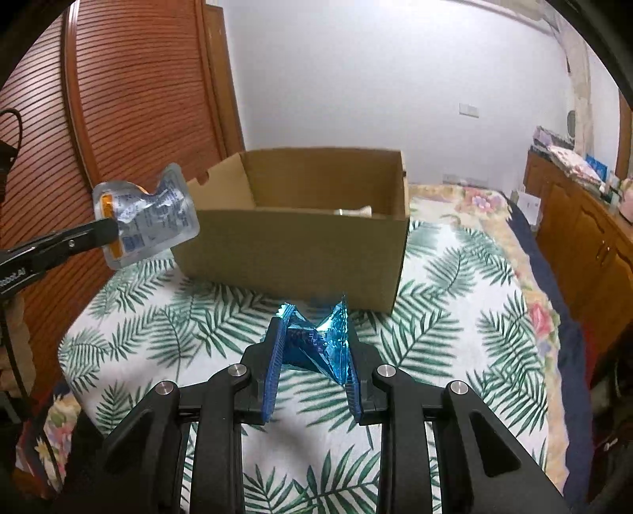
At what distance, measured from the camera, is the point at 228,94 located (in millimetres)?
1656

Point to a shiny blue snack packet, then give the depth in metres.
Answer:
(320,344), 0.104 metres

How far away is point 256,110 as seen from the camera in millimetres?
1842

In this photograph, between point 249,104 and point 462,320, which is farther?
point 249,104

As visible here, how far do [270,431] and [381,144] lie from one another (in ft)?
6.568

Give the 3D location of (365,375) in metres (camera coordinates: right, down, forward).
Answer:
(0.020, 0.040, 0.078)

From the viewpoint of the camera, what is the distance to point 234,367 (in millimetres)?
78

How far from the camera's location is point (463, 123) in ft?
4.472

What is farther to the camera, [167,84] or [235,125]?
[235,125]

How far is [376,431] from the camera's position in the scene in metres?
0.163

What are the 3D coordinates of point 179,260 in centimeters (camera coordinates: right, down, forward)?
(-19.2, -0.2, 32.1)

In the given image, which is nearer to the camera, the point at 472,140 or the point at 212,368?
the point at 212,368

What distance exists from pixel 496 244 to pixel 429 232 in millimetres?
129

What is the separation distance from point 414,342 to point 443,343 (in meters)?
0.034

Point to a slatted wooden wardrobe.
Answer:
[130, 99]

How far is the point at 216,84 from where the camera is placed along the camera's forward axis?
0.909m

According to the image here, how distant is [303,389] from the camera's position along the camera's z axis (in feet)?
0.668

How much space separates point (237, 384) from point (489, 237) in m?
0.447

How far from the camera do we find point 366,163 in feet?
1.230
